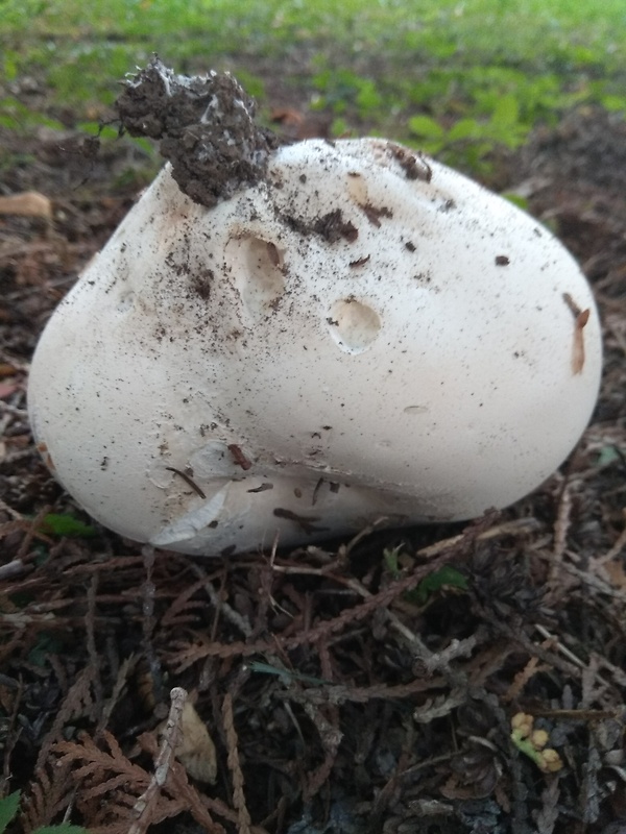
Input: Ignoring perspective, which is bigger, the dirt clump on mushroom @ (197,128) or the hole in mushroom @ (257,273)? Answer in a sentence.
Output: Between the dirt clump on mushroom @ (197,128) and the hole in mushroom @ (257,273), the physically larger object is the dirt clump on mushroom.
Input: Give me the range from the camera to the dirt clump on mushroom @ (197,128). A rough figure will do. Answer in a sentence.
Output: The depth at the dirt clump on mushroom @ (197,128) is 339 mm.
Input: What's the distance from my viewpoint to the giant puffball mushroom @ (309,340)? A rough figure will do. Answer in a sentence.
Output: The depth at the giant puffball mushroom @ (309,340) is 344 mm.
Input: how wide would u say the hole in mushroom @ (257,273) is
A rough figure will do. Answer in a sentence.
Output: The real-world width of the hole in mushroom @ (257,273) is close to 20 mm.
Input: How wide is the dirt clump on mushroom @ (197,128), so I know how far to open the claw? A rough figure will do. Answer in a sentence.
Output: Measured across, the dirt clump on mushroom @ (197,128) comes to 43 mm.
